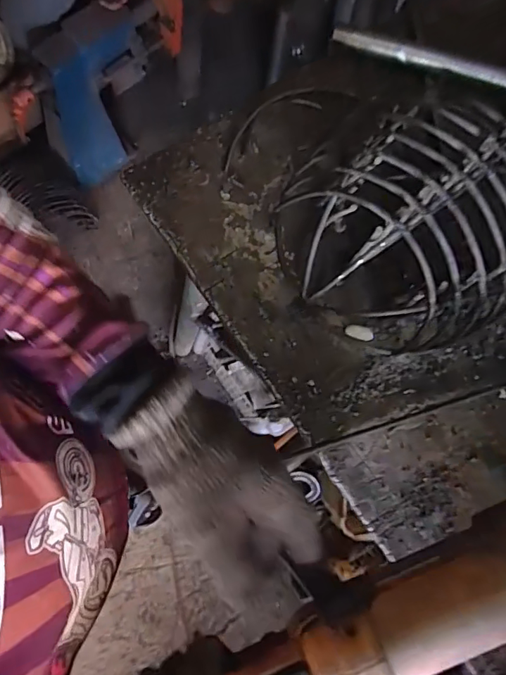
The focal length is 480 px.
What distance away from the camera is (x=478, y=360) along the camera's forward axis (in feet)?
1.602

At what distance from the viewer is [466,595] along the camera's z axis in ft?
1.095

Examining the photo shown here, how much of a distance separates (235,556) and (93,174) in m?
1.308

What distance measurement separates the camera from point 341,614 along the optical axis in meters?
0.342

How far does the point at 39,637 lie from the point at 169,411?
0.153 metres

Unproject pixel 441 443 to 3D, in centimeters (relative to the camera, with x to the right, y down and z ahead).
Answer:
(16.1, 9.2, 46.4)

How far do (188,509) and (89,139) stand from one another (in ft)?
3.973

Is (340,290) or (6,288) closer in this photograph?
(6,288)

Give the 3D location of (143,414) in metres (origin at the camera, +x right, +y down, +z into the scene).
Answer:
(-0.066, 0.045, 0.276)

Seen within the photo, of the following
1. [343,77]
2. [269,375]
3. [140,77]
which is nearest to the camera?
[269,375]

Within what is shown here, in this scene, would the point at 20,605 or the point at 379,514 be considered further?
the point at 379,514

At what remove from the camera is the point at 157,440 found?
28.1cm

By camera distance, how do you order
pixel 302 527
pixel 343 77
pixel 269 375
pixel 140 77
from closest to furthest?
pixel 302 527
pixel 269 375
pixel 343 77
pixel 140 77

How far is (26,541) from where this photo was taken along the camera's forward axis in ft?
0.843

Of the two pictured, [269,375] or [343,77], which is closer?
[269,375]

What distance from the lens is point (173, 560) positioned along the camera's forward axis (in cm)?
121.6

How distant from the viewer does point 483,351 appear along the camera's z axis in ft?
1.612

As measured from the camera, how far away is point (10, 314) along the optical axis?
27.4 centimetres

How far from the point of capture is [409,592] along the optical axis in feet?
1.122

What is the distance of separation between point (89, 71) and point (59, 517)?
1.083m

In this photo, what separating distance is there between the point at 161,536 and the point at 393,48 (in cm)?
113.7

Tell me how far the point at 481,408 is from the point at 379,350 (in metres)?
0.104

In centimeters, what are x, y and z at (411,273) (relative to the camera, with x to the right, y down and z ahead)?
(13.8, -6.0, 46.6)
